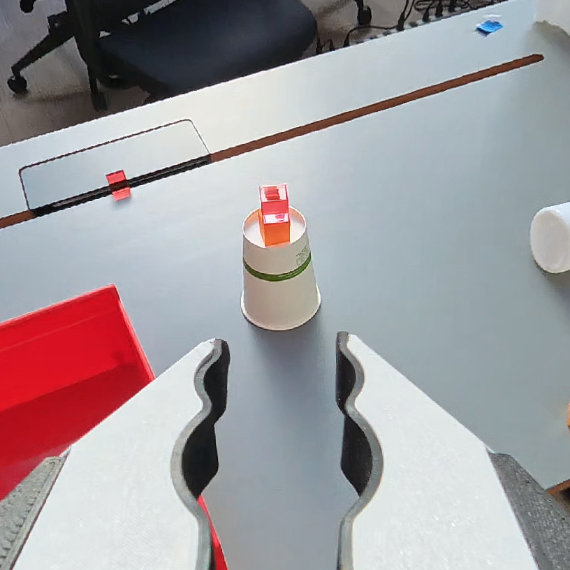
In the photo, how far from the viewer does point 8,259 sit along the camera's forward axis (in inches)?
28.38

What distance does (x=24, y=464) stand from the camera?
52.3 centimetres

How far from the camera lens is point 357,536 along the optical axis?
74 millimetres

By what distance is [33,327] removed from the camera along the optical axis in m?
0.526

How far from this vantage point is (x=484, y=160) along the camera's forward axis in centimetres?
79.1

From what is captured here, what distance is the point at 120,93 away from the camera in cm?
243.3

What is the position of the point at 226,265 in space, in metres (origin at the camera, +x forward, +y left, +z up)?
(0.691, 0.069, 0.015)

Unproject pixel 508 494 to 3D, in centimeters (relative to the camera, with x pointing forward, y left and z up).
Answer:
(8.1, -3.4, -3.2)

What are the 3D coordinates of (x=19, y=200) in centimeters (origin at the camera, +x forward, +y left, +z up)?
(79.5, 35.6, 10.2)

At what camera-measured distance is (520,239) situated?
69.0 cm

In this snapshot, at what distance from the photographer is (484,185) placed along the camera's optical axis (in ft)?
2.491

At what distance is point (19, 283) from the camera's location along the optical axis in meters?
0.692
